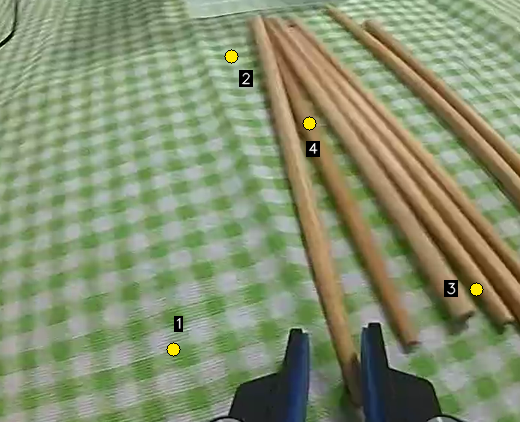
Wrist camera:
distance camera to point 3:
0.137 m.
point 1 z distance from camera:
0.134 m.
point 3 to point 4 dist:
0.103 m.
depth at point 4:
0.201 m.
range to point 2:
0.259 m.
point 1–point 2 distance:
0.181 m.
